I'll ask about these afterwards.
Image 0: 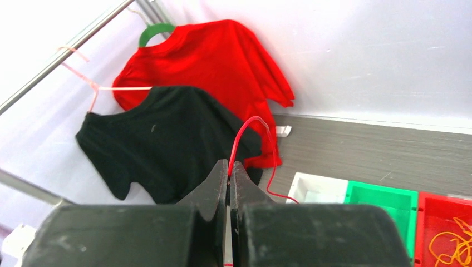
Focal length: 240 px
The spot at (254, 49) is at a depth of 62.3 cm.
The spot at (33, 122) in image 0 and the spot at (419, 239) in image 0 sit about 82.4 cm from each other.
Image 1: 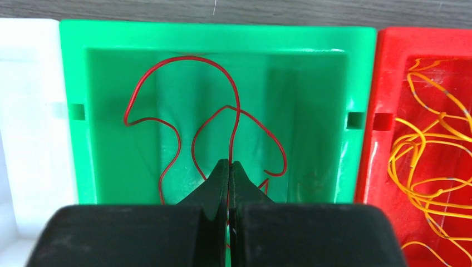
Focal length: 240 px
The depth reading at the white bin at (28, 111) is 17.6 cm.
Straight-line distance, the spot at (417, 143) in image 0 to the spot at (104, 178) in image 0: 82.2 cm.
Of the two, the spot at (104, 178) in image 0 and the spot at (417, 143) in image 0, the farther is the spot at (104, 178) in image 0.
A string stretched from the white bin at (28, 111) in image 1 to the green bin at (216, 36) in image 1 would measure 17.0 cm.
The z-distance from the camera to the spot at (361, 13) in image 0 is 45.8 cm.
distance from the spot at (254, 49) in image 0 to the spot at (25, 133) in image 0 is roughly 58.5 cm
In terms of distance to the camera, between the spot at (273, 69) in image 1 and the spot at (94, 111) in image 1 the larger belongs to the spot at (273, 69) in image 1.
